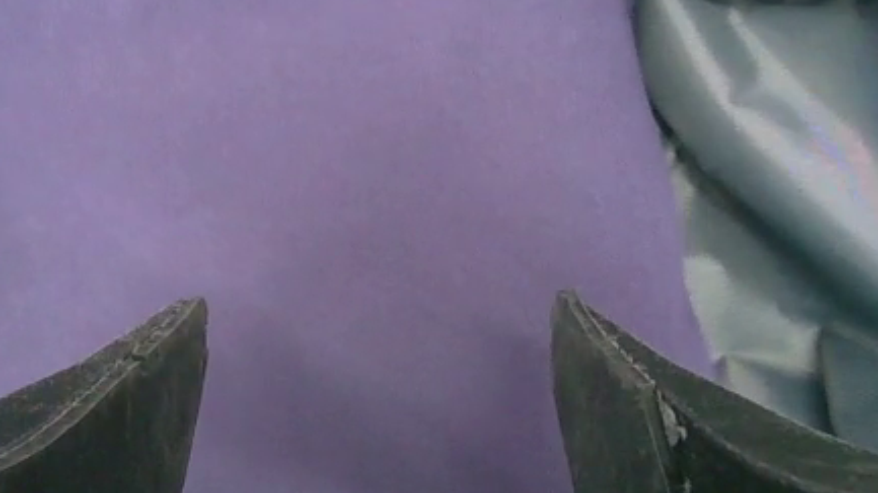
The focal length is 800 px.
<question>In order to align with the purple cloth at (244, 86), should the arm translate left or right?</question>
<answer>left</answer>
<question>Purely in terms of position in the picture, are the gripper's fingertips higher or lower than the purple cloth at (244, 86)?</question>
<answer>lower</answer>
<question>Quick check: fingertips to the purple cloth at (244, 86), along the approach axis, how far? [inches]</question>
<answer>2.7 inches</answer>
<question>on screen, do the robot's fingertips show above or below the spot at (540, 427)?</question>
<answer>above</answer>
